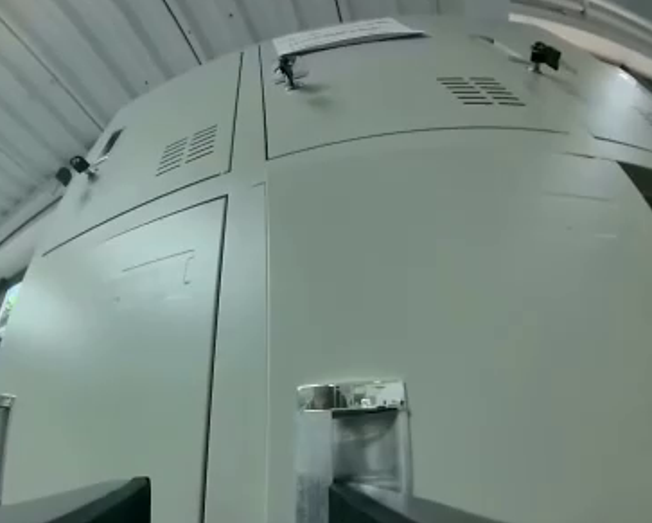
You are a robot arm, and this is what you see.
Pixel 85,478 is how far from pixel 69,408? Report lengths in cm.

5.2

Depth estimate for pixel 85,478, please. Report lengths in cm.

7.9

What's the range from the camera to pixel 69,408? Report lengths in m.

0.106

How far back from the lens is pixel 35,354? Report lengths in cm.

13.5

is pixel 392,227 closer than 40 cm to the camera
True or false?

true

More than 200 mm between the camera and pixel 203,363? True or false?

false

